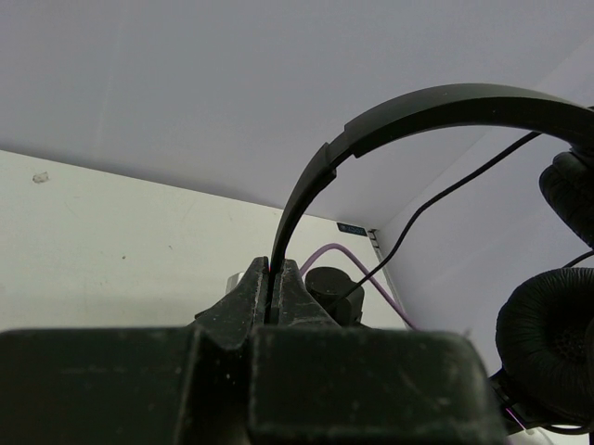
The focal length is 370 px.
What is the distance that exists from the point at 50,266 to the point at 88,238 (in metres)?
0.081

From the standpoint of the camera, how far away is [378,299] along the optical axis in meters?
0.942

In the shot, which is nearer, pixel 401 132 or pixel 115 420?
pixel 115 420

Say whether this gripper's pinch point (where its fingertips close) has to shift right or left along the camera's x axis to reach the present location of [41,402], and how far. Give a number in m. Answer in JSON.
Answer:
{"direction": "left", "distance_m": 0.016}

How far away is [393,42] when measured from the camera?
670 mm

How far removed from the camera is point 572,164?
0.118 meters

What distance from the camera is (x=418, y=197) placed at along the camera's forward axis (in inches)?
41.32

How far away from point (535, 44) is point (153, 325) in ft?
2.993

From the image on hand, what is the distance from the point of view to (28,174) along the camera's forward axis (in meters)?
0.667

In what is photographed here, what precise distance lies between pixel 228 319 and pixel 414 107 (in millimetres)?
74

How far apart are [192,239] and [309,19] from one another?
1.548 feet

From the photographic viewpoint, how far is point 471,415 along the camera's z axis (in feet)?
0.098

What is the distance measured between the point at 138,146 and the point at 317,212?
49.5 cm

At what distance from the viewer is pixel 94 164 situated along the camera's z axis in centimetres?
75.4

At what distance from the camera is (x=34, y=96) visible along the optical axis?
0.617 meters

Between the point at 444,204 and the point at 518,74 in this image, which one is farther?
the point at 444,204

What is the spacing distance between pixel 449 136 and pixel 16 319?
3.086ft

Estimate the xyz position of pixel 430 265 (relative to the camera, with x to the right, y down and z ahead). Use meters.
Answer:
(0.376, 0.106, 0.976)

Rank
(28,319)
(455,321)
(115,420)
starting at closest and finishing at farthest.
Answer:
(115,420)
(28,319)
(455,321)

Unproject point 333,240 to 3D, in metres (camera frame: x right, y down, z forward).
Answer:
(0.119, 0.040, 1.001)

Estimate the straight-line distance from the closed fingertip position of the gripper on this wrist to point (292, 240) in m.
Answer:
0.769

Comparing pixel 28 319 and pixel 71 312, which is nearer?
pixel 28 319

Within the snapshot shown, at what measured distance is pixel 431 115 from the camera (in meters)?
0.096

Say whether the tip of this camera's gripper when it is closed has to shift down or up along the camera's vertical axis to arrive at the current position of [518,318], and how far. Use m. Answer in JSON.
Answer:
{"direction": "down", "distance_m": 0.028}

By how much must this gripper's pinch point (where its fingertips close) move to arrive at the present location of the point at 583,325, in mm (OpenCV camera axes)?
(134, 27, 9)

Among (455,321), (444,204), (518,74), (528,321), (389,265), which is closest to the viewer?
(528,321)

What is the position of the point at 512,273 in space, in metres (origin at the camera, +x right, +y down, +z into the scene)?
(0.492, 0.104, 0.798)
